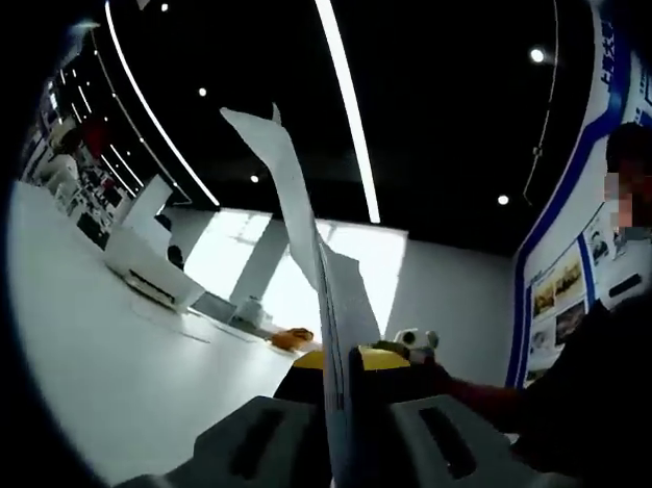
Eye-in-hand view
Query: Can you tell how far pixel (220, 239) is from the camera (meters)? Reply in plain English.
Result: The camera's distance to pixel (220, 239) comes out to 3.94 m.
Query: How much farther away does pixel (246, 228) sit than pixel (160, 238) (meters)? Reply in plain English.
Result: How much farther pixel (246, 228) is than pixel (160, 238) from the camera: 3.05 m.
Query: hey which is further back, pixel (476, 268) or pixel (241, 279)
Reply in plain English.
Result: Depth comparison of pixel (476, 268) and pixel (241, 279): the farther is pixel (241, 279).
